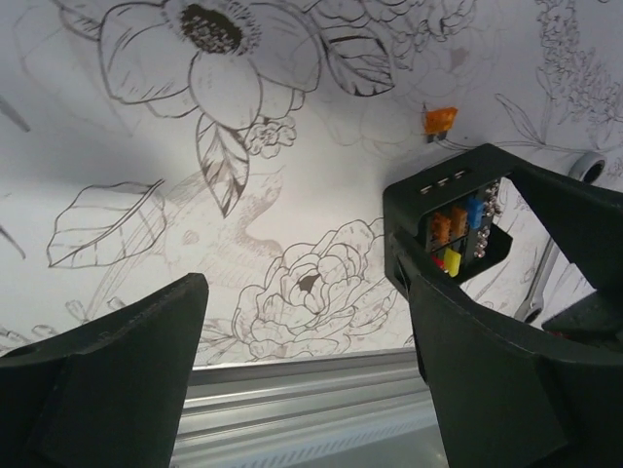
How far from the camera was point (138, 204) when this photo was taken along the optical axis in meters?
0.17

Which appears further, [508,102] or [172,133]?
[508,102]

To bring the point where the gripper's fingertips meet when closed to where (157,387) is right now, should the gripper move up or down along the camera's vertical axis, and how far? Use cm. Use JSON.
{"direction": "down", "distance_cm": 2.4}

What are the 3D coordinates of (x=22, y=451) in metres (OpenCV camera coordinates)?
(-0.047, 0.035, 0.061)

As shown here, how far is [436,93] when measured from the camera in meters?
0.21

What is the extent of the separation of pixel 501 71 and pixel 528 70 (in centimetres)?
2.3

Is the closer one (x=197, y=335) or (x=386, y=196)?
(x=197, y=335)

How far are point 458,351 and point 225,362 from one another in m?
0.19

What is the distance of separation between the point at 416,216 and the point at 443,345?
108 millimetres

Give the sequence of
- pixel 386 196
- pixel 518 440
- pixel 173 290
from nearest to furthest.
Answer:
pixel 518 440, pixel 173 290, pixel 386 196

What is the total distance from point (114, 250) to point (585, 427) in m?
0.18

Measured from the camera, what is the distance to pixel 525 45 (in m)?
0.22

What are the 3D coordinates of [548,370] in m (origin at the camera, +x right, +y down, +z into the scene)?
(0.039, 0.022, 0.062)

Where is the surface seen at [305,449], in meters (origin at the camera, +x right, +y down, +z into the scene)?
(-0.007, 0.216, 0.382)

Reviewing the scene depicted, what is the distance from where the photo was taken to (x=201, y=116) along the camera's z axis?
15.7 centimetres

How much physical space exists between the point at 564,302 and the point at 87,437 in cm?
58.6

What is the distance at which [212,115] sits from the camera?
159 mm

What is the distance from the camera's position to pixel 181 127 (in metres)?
0.16

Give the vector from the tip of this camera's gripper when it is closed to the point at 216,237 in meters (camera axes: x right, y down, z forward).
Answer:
(-0.042, -0.017, 0.045)

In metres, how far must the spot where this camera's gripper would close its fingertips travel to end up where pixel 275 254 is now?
0.07

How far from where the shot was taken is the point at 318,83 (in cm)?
17.3

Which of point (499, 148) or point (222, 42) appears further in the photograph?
point (499, 148)

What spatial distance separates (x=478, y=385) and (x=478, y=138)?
0.638 ft

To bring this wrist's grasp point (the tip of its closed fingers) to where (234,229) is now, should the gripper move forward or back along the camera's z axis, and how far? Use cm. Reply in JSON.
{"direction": "forward", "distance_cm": 4.7}

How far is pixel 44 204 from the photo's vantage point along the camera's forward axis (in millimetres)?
149

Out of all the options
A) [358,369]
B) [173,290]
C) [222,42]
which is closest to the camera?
[173,290]

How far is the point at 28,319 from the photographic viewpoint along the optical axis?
0.17 meters
